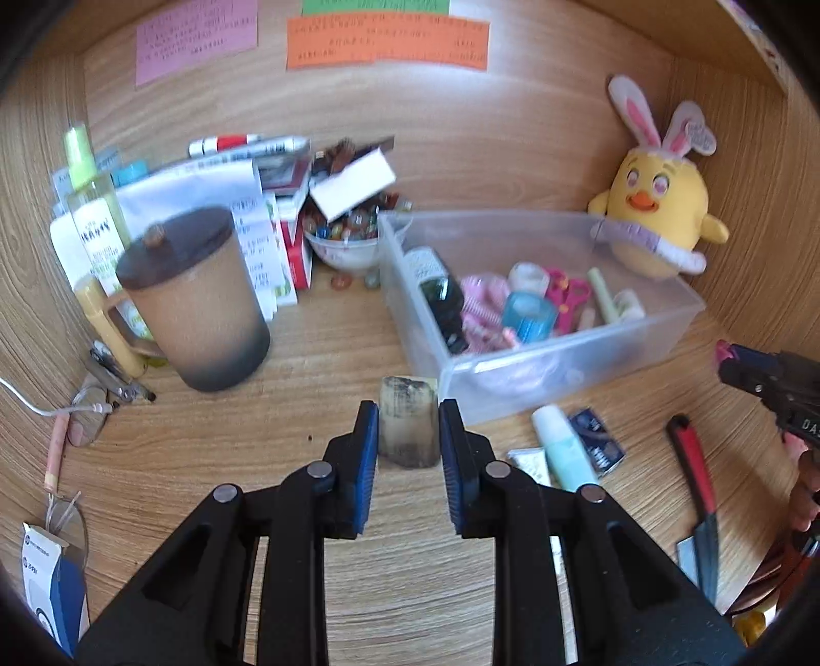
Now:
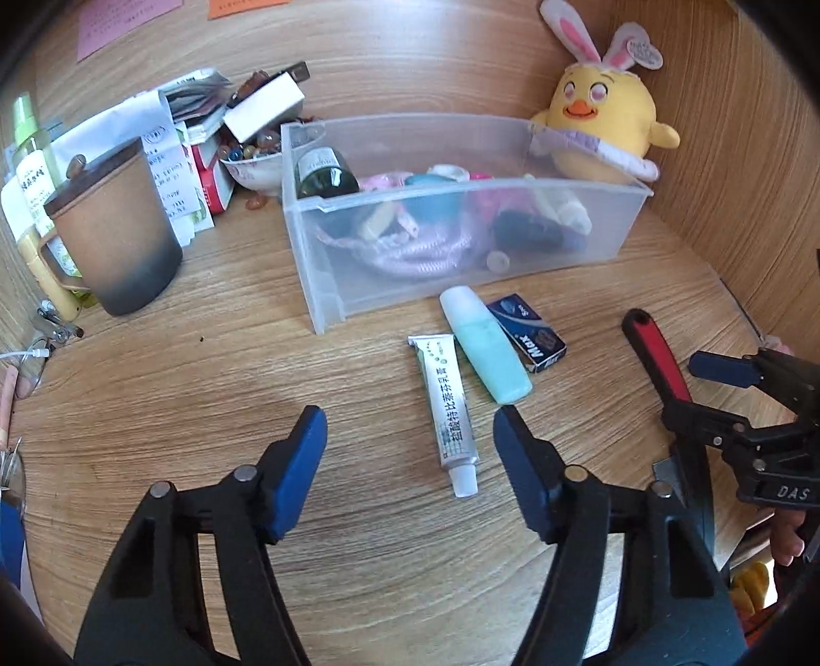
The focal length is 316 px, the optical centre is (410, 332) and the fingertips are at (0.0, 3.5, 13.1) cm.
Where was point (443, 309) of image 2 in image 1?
[533, 425]
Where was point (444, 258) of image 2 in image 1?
[537, 379]
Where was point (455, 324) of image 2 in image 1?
[546, 442]
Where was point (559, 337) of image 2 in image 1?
[620, 446]
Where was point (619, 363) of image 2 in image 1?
[661, 464]
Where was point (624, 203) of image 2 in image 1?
[682, 319]
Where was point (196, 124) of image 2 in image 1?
[286, 199]
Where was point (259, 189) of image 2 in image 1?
[344, 269]
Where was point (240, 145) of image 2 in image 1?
[327, 222]
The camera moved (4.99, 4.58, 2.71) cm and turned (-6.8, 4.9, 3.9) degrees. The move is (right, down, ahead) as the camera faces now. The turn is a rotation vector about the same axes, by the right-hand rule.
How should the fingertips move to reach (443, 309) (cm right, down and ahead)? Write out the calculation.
In image 1: (533, 425)
Lens distortion: too large to triangulate
Depth ≈ 17.4 cm
Right of the camera = (x − centre x) × depth ÷ focal length = (443 − 410) × 17.4 ÷ 316 = 1.8 cm
Down from the camera = (y − centre y) × depth ÷ focal length = (309 − 332) × 17.4 ÷ 316 = -1.3 cm
Offset = (right, down, depth) − fingertips = (1.8, -1.3, 17.4) − (0.0, 3.5, 13.1) = (1.8, -4.8, 4.3) cm
Would the fingertips close on that exact spot? no
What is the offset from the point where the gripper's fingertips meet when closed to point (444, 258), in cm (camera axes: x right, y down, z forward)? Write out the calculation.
In image 1: (537, 379)
Lens distortion: too large to triangulate
Depth ≈ 16.3 cm
Right of the camera = (x − centre x) × depth ÷ focal length = (444 − 410) × 16.3 ÷ 316 = 1.8 cm
Down from the camera = (y − centre y) × depth ÷ focal length = (258 − 332) × 16.3 ÷ 316 = -3.8 cm
Offset = (right, down, depth) − fingertips = (1.8, -3.8, 16.3) − (0.0, 3.5, 13.1) = (1.8, -7.3, 3.2) cm
Would the fingertips close on that exact spot? no
